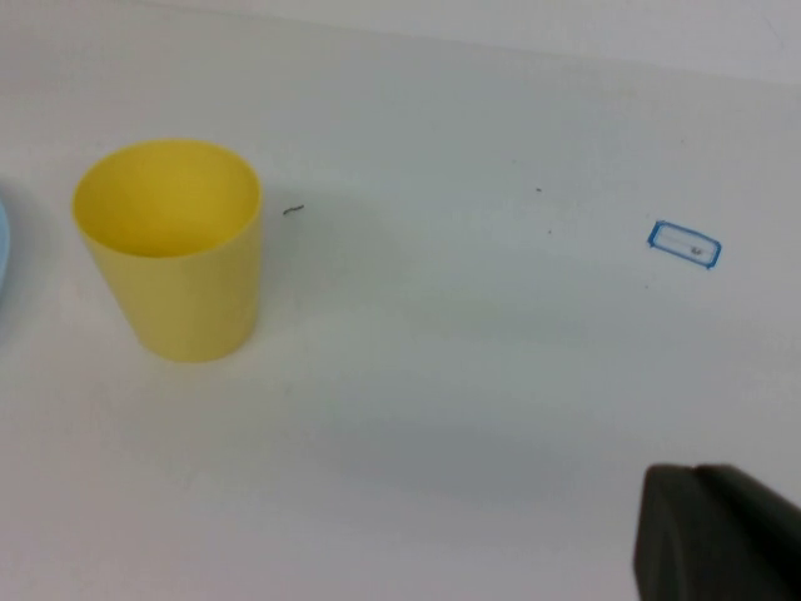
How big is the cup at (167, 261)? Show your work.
Physical span ≈ 10.1 cm
Endpoints: (167, 139), (167, 357)
Span in pixels = 357 − 139 = 218 px
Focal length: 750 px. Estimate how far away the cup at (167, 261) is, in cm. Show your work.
Depth = focal length × physical span ÷ span in pixels = 750 × 10.1 ÷ 218 = 34.7 cm
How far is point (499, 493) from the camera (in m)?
0.34
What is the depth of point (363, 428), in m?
0.35
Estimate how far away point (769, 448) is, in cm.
36.2
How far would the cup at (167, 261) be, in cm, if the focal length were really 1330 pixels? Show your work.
Depth = focal length × physical span ÷ span in pixels = 1330 × 10.1 ÷ 218 = 61.6 cm
